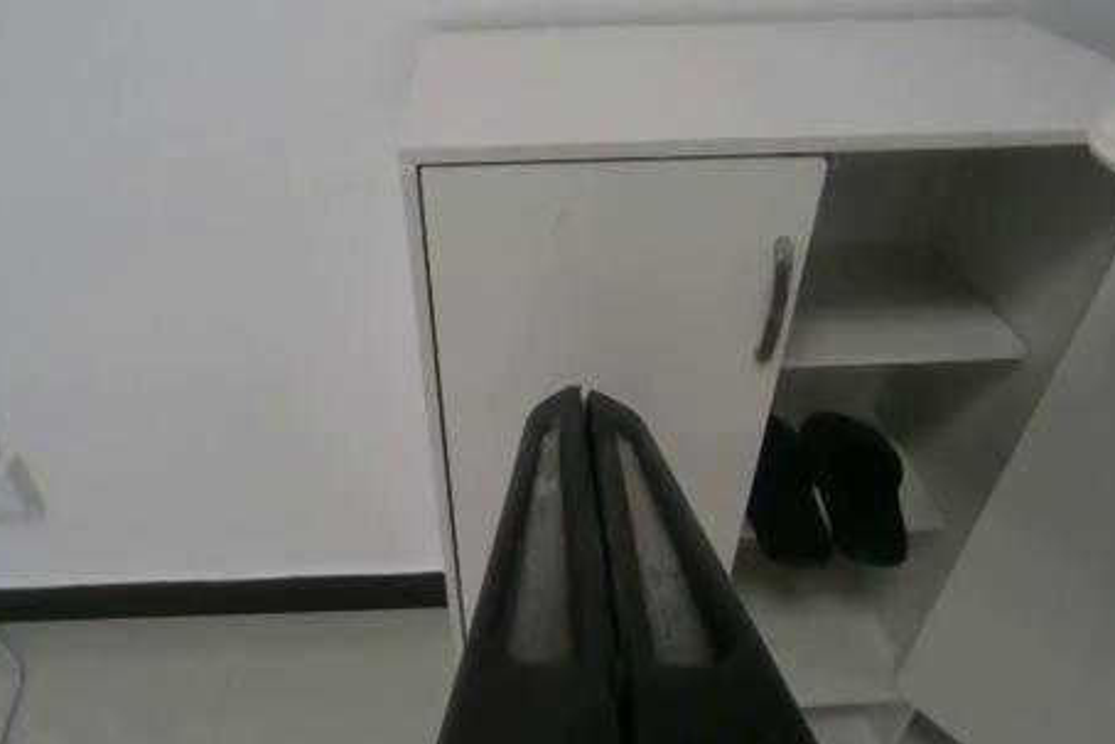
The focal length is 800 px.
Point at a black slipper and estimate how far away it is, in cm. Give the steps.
Location: (855, 465)
Opposite edges: (821, 498), (902, 477)
Size in the image = √((902 - 821)² + (498 - 477)²) = 84 px
Real size ≈ 10.0 cm
Distance from the camera = focal length × real size / size in the image = 800 × 10.0 / 84 = 95.2 cm
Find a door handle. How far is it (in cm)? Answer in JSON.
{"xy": [784, 241], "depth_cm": 58.2}
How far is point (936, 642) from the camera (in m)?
0.94
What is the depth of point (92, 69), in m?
0.79
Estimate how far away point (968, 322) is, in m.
0.80
